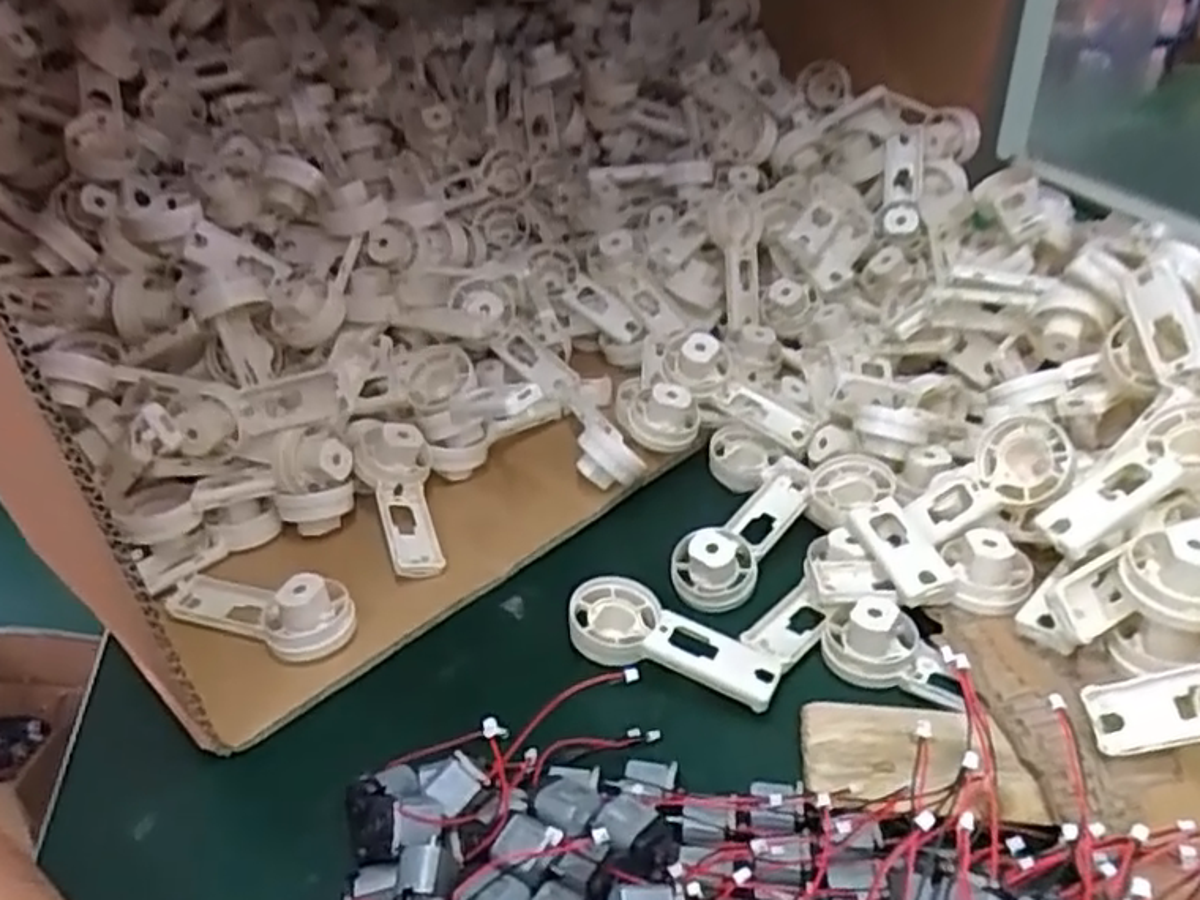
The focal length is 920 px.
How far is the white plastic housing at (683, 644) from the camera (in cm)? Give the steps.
Edge pixels: (568, 608), (782, 673)
Physical size: about 9.7 cm
Size in the image = sqrt((782 - 568)^2 + (673 - 608)^2) = 224 px
Depth = focal length * physical size / size in the image = 920 * 9.7 / 224 = 39.8 cm
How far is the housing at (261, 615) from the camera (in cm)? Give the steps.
Edge pixels: (170, 615), (357, 616)
Physical size: about 8.6 cm
Size in the image = sqrt((357 - 170)^2 + (616 - 615)^2) = 187 px
Depth = focal length * physical size / size in the image = 920 * 8.6 / 187 = 42.3 cm
